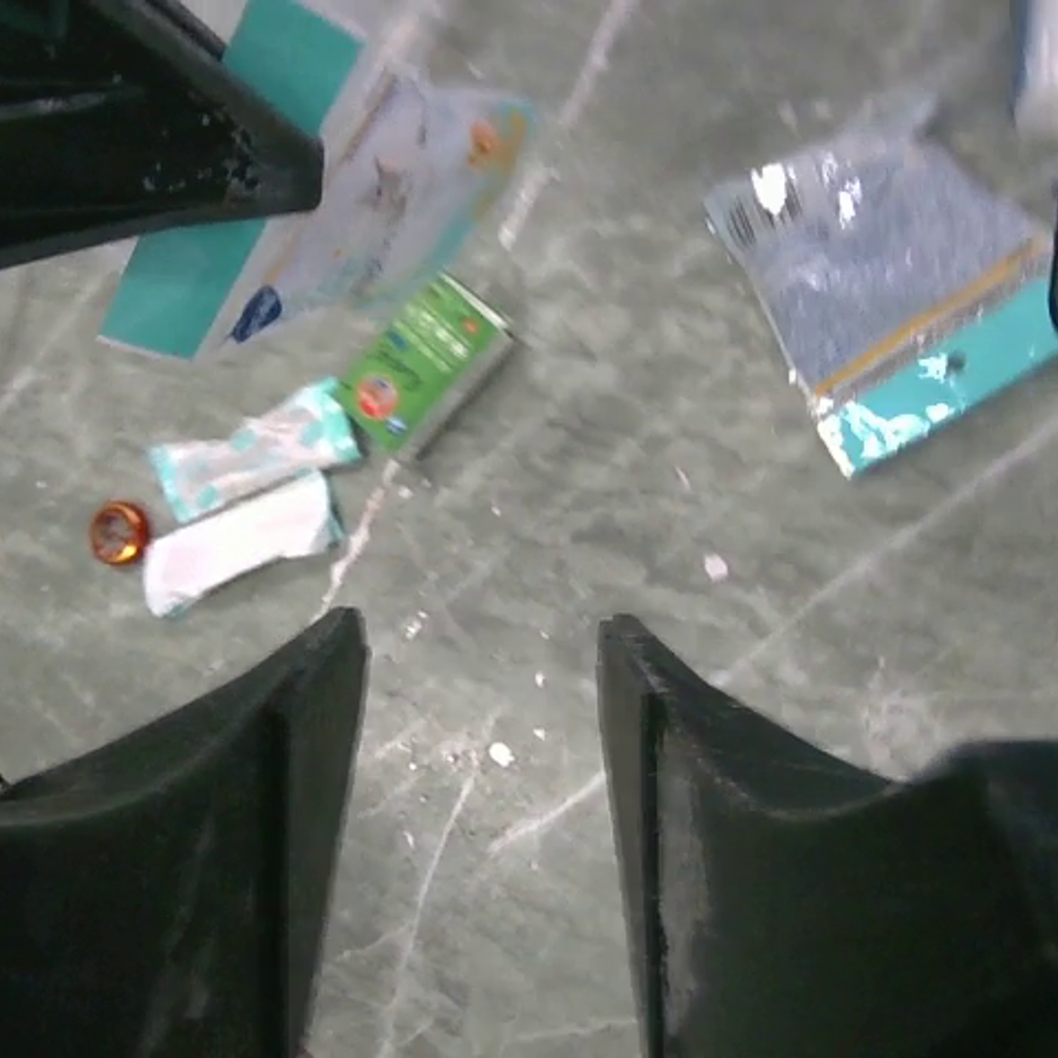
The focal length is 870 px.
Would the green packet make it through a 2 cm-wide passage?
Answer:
nope
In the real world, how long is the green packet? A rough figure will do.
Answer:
roughly 6 cm
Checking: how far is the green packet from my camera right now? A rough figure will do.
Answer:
roughly 28 cm
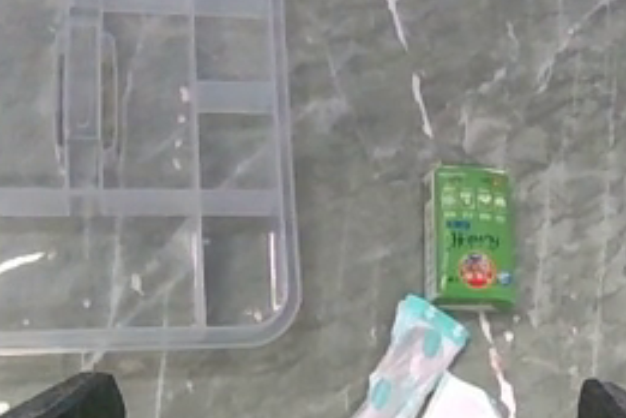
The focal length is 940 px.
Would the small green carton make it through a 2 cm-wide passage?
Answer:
nope
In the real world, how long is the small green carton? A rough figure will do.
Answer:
roughly 6 cm
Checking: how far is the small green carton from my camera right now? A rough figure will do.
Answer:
roughly 38 cm
